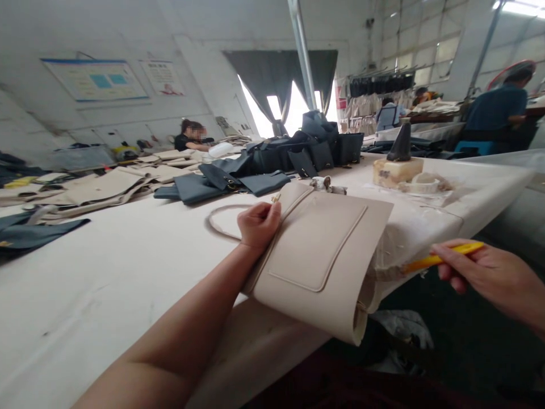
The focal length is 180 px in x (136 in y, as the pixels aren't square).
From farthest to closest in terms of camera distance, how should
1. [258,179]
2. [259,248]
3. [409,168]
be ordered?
[258,179], [409,168], [259,248]

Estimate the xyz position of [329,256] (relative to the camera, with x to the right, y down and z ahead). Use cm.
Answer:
(6.7, 8.1, 20.3)

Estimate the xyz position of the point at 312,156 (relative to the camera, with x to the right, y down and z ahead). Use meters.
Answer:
(0.193, -0.306, 0.850)

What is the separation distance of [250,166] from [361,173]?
0.593 metres

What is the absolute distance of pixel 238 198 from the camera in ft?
2.589

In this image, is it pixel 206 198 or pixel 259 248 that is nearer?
pixel 259 248

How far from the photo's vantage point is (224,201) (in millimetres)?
795

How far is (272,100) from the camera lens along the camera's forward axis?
20.951 feet

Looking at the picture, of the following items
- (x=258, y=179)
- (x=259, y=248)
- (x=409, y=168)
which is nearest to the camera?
(x=259, y=248)

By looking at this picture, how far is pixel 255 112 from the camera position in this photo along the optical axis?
6499 millimetres

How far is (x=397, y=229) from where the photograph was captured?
363 millimetres

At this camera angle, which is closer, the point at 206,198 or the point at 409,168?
the point at 409,168

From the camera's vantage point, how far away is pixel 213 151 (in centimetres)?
173.3

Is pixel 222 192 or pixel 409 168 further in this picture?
pixel 222 192

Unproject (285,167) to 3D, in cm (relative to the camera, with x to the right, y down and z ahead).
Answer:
(7.6, -28.4, 103.8)

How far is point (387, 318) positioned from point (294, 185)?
3.188 ft

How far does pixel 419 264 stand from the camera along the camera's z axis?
220mm

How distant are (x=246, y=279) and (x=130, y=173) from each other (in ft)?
4.414

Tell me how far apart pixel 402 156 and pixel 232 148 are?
1.675 meters

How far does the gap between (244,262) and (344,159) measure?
0.851 m

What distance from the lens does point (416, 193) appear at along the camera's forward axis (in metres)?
0.478

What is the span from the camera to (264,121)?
6718 mm

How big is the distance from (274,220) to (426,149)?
50.83 inches
